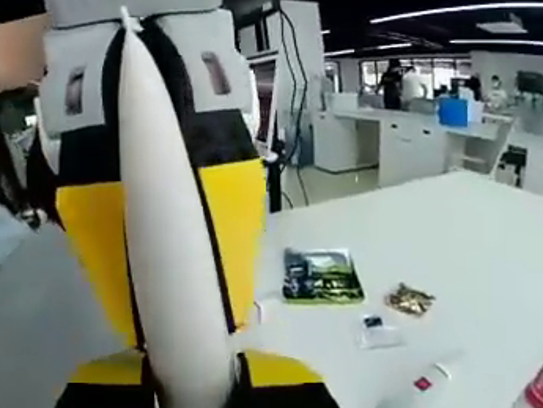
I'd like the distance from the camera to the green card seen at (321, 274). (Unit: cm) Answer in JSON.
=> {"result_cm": 51.3}
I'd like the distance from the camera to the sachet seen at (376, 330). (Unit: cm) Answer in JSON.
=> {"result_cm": 38.4}
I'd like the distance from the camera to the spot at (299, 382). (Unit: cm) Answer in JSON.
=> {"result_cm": 8.5}
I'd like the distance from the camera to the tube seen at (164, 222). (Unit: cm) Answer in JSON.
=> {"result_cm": 8.0}
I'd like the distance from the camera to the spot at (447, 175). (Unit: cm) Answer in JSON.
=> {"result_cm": 108.5}
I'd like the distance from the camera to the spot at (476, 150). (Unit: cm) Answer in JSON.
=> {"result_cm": 243.1}
